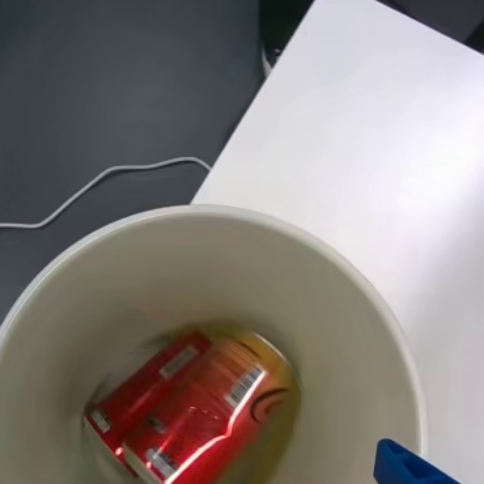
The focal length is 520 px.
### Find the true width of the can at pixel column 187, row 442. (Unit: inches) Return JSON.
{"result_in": 2.4}

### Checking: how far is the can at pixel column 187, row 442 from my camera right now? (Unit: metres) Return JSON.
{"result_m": 0.331}

